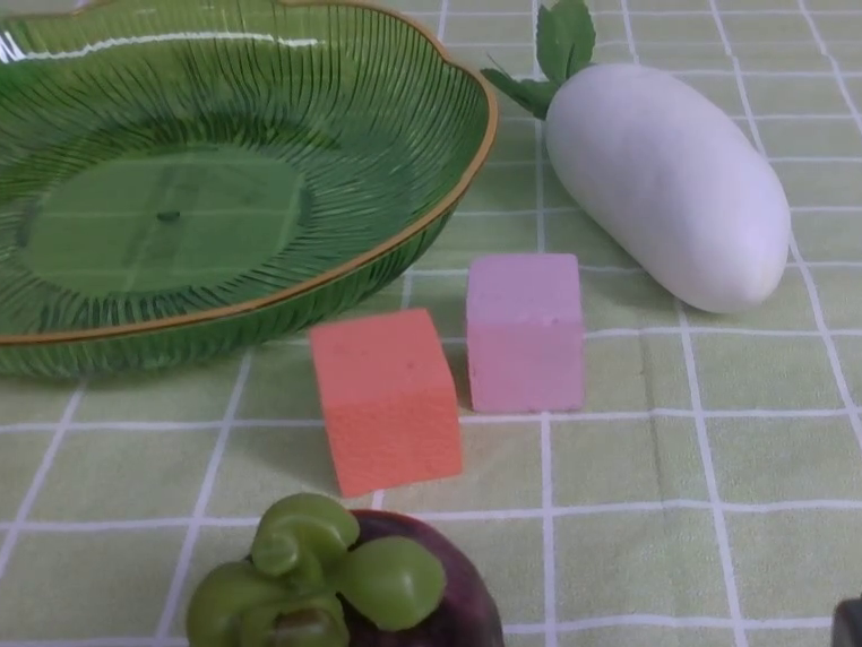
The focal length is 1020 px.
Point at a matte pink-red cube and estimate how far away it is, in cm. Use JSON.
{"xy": [522, 301], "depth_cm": 29.8}
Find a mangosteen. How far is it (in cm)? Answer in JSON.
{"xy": [346, 637], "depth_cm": 19.2}
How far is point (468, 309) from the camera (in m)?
0.295
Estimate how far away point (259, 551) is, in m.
0.193
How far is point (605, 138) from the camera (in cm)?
34.8
